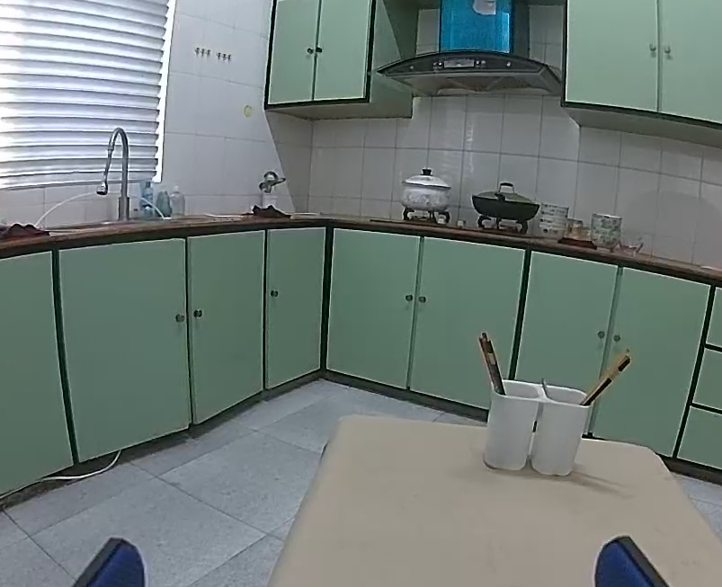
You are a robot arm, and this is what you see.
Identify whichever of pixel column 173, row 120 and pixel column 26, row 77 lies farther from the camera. pixel column 173, row 120
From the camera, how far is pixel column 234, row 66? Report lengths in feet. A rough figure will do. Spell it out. nine feet
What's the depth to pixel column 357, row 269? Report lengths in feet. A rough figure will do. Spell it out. eight feet
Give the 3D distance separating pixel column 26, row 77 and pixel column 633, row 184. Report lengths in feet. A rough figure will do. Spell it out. nine feet
